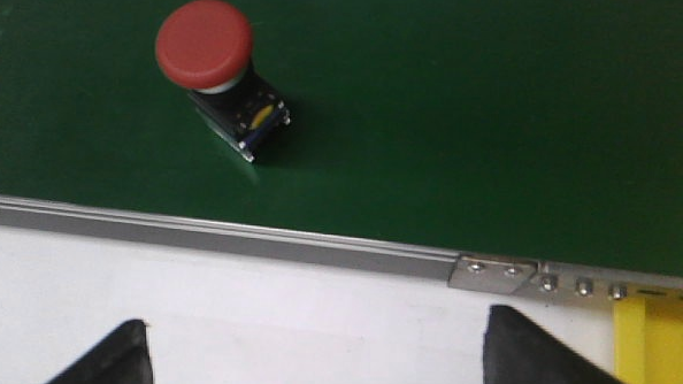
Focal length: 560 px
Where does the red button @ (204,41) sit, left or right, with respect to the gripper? left
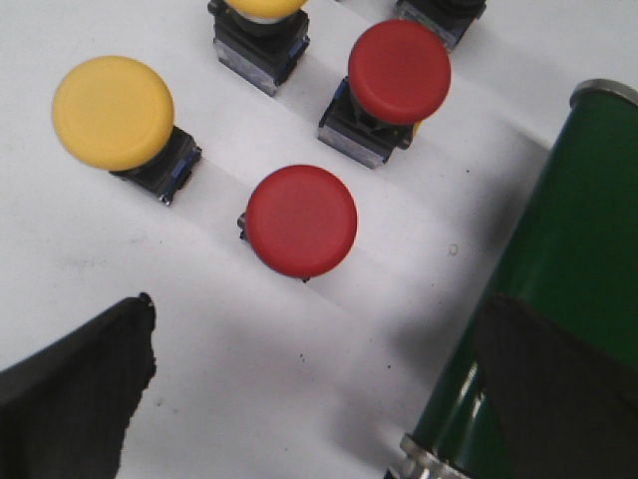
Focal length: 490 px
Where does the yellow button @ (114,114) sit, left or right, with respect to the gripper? left
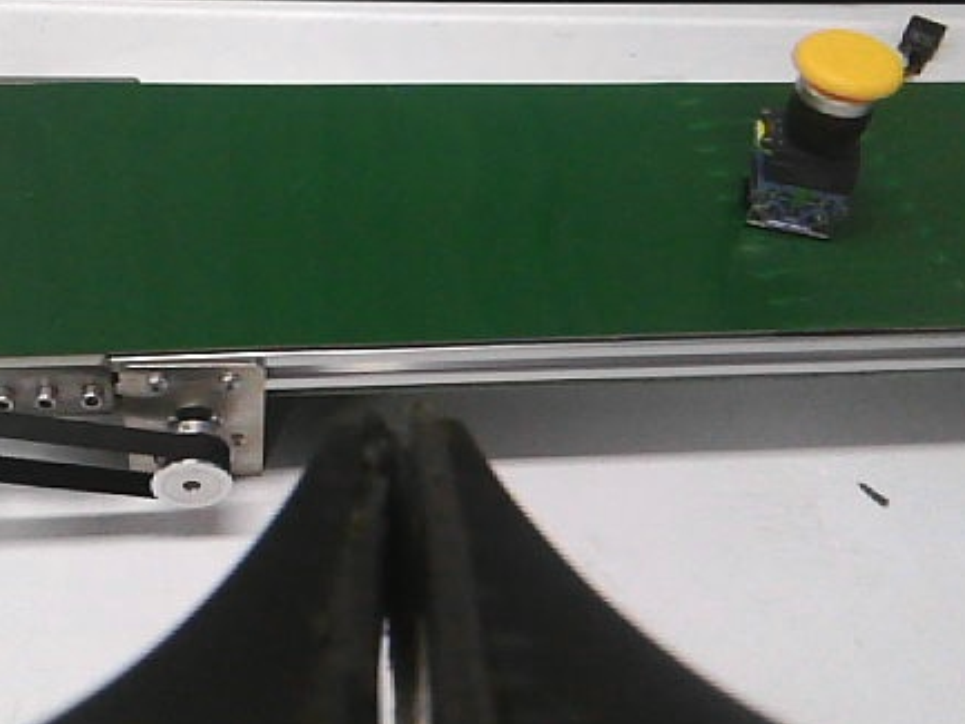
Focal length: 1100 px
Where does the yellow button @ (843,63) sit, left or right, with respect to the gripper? right
